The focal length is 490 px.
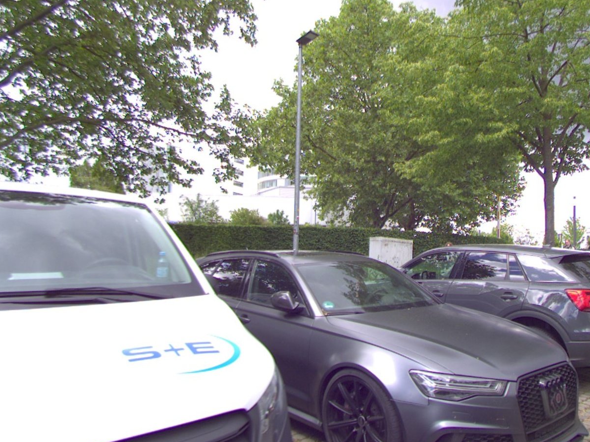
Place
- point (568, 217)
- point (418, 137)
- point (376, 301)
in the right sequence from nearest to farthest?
point (376, 301) → point (418, 137) → point (568, 217)

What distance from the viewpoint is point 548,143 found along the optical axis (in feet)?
27.5

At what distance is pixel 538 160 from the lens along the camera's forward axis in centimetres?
938

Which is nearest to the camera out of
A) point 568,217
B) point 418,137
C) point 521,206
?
point 418,137

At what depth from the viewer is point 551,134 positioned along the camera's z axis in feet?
27.5

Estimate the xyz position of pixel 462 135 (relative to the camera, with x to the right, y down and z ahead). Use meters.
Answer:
(3.12, -1.53, 8.85)

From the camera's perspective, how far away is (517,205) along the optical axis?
32733mm

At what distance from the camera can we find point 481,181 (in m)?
20.9

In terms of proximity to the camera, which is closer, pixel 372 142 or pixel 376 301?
pixel 376 301

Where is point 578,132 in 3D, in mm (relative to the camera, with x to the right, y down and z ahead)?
(5505, -1668, 9059)

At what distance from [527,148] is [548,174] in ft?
2.68

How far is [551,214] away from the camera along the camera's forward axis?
828 cm

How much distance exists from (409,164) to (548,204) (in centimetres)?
256

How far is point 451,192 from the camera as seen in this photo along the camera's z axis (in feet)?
65.5

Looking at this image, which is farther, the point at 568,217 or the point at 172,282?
the point at 568,217

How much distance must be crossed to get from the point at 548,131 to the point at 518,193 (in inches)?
1016

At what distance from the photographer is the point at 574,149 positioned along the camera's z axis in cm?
836

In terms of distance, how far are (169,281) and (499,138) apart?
24.4 feet

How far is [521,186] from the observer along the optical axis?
32.7 m

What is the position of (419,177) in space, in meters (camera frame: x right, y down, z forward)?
(2.49, -0.84, 9.58)

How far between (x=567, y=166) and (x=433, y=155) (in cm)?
322

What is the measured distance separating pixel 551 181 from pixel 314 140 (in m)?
16.3

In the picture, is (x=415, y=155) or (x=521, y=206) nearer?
(x=415, y=155)
